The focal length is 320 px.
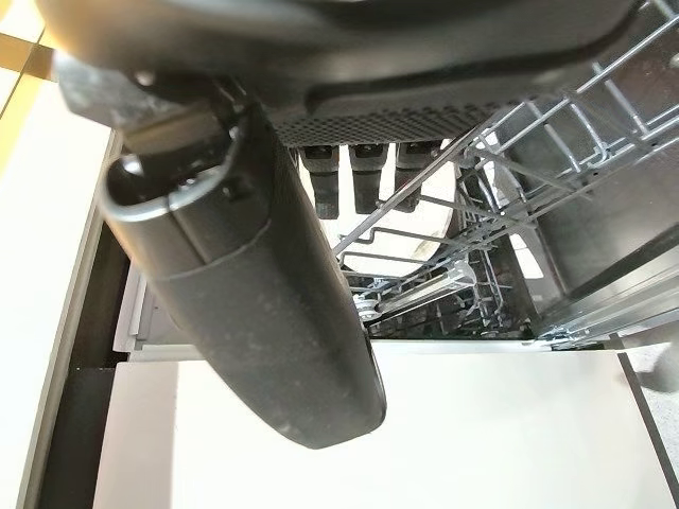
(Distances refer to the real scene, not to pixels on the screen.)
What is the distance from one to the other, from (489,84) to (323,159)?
9.0cm

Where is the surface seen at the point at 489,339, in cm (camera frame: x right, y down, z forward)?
(21.9, 11.0, 46.9)

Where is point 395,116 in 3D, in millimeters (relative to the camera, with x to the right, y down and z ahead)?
(12, -31, 68)

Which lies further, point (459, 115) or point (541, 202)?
point (541, 202)

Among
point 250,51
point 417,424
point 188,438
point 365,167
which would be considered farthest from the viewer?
point 417,424

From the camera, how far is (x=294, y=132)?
0.080m

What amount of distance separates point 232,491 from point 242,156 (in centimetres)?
23.2

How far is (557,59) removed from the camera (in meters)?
0.046

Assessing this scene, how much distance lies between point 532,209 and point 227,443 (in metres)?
0.287

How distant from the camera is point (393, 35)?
0.042 m

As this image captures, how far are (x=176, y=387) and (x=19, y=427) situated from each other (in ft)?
0.253

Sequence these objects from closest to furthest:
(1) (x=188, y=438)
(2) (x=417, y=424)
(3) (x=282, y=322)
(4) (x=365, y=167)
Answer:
(3) (x=282, y=322) → (4) (x=365, y=167) → (1) (x=188, y=438) → (2) (x=417, y=424)

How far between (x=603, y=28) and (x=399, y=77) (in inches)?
1.08

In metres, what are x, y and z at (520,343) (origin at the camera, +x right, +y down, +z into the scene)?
(0.271, 0.118, 0.481)

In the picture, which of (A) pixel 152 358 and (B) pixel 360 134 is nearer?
(B) pixel 360 134

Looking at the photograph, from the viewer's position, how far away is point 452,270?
280mm

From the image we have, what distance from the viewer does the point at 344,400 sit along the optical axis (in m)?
0.081

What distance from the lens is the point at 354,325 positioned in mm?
79

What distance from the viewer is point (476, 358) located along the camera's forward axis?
41.3 centimetres

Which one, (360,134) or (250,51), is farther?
(360,134)

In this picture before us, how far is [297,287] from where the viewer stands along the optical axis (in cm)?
6.1

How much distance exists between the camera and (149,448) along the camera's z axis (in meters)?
0.192

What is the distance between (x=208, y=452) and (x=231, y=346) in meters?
0.190
